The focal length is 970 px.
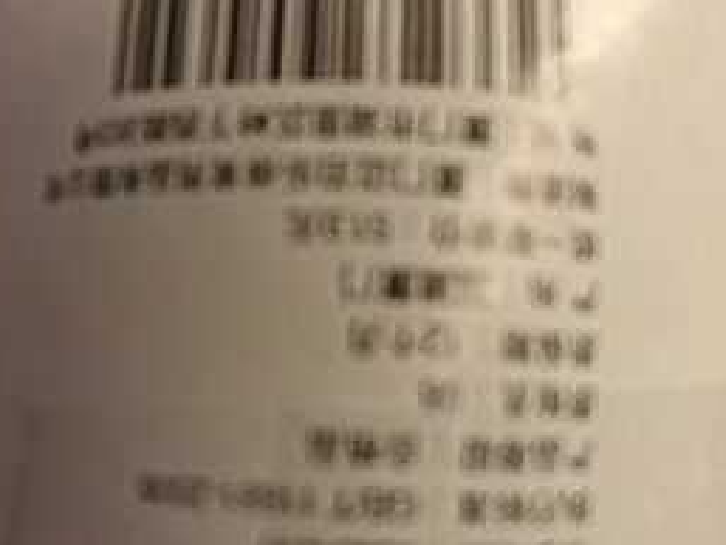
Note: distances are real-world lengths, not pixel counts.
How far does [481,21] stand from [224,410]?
0.02m

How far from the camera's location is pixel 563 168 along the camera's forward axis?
0.05 metres

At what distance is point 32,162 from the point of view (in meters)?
0.05

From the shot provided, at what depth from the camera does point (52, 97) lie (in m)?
0.05

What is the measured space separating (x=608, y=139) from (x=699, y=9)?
1.2 centimetres

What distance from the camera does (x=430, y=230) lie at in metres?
0.05

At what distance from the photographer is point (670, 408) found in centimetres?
5.1

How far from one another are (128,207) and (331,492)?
18 mm

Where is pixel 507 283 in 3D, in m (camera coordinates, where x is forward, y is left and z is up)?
(0.048, -0.007, -0.001)

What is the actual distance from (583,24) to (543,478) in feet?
0.08

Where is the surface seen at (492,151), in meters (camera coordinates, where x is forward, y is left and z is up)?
(0.048, -0.006, 0.006)

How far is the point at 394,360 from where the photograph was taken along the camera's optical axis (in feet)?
0.15

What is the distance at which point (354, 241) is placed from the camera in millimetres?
47

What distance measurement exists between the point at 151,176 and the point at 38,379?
0.042 ft

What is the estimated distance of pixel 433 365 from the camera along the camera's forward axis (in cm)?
4.6

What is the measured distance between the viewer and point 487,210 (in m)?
0.05

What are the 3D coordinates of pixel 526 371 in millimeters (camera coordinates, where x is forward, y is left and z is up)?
(47, -8, -5)
